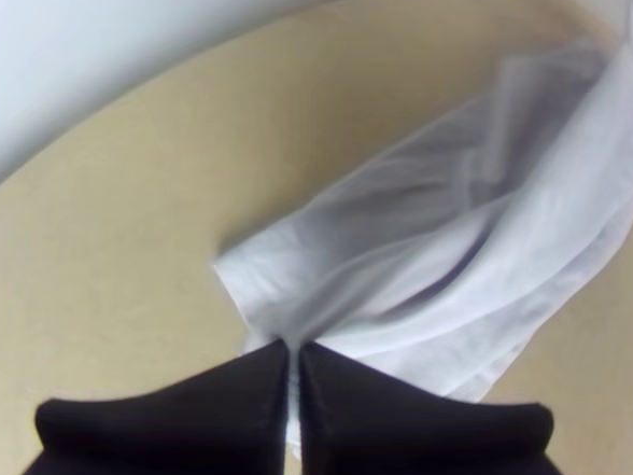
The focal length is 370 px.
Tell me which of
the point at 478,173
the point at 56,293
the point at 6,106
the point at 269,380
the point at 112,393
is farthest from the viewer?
the point at 6,106

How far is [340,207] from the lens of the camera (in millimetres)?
235

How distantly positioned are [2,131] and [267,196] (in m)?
0.448

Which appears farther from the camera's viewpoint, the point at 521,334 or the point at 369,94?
the point at 369,94

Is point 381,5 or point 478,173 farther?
point 381,5

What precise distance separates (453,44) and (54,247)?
0.422 meters

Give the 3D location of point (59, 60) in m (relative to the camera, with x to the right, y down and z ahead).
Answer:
(-0.341, -0.246, 0.373)

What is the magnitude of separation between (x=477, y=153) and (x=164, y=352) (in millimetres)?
259

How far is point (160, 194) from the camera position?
242mm

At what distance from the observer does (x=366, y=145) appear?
26.8cm

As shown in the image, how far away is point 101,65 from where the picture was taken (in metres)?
0.429

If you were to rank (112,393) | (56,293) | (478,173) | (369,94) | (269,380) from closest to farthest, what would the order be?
1. (269,380)
2. (112,393)
3. (56,293)
4. (478,173)
5. (369,94)

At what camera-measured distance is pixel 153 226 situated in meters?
0.230

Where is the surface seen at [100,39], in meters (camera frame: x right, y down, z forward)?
(-0.291, -0.280, 0.397)

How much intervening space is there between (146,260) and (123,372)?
7.3 cm

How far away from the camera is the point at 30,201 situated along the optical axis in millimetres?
236

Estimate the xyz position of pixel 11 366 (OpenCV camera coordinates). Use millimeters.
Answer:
(-206, 86, 177)

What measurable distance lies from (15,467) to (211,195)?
0.238m

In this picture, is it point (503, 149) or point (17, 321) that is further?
point (503, 149)

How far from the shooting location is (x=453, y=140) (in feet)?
0.883

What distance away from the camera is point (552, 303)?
0.208 m

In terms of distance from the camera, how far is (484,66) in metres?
0.333

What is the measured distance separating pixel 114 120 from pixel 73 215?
97mm
